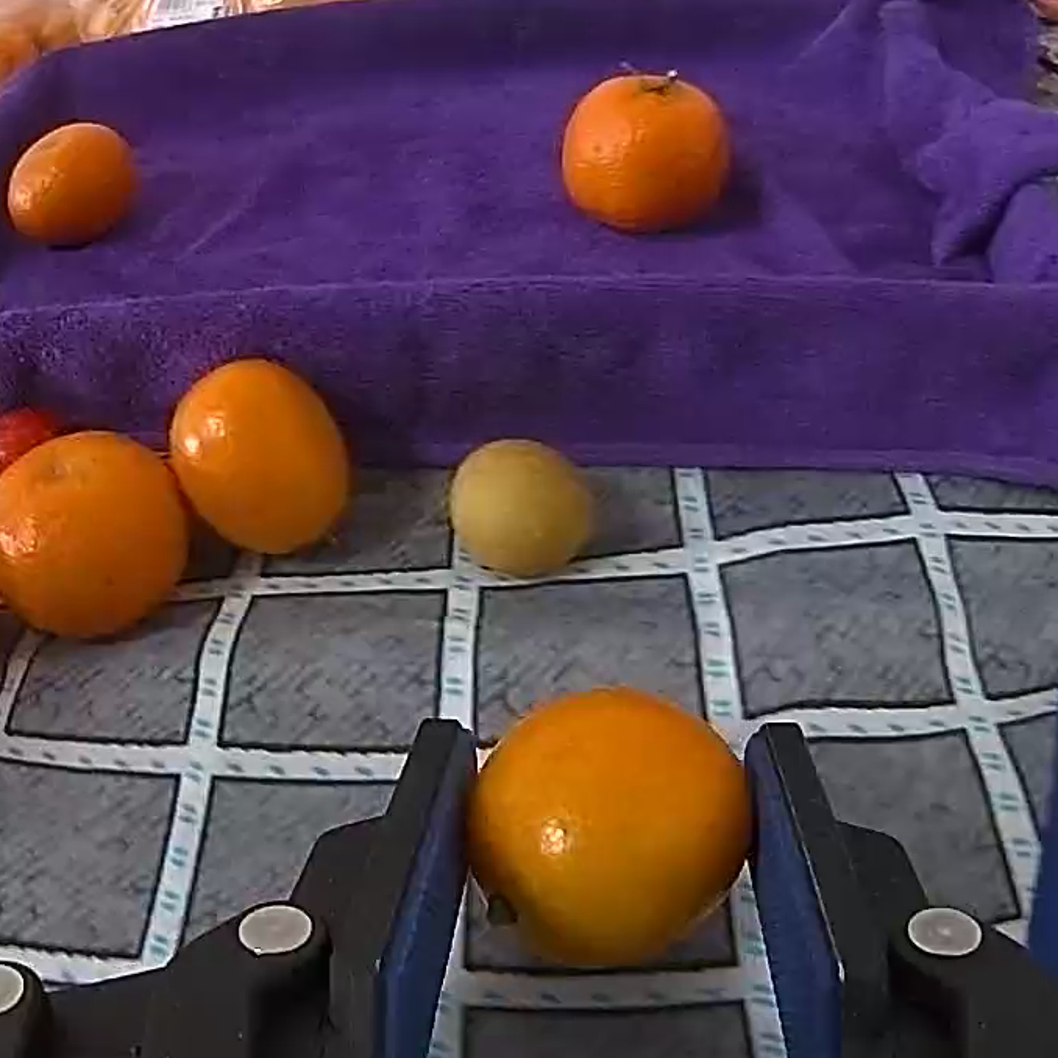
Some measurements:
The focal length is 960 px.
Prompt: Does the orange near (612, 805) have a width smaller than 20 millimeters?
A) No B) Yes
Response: A

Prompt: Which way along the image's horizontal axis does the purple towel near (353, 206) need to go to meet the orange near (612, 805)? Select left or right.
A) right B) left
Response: A

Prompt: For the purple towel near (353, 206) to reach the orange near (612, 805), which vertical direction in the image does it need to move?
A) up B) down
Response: B

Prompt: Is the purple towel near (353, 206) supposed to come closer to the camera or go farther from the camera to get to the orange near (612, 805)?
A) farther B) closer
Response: B

